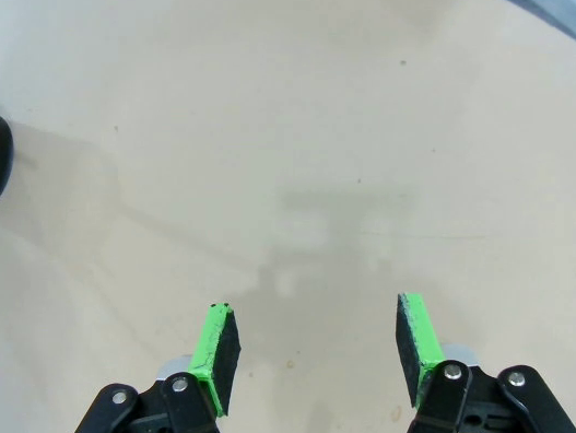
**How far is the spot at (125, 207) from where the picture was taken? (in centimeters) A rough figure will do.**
25

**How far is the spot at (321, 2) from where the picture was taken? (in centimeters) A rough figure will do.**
24

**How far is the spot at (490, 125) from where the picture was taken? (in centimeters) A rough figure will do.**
24

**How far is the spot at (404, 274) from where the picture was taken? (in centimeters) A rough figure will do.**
24

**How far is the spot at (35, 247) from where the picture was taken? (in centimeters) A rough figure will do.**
25

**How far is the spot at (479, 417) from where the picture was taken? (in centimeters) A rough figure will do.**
9

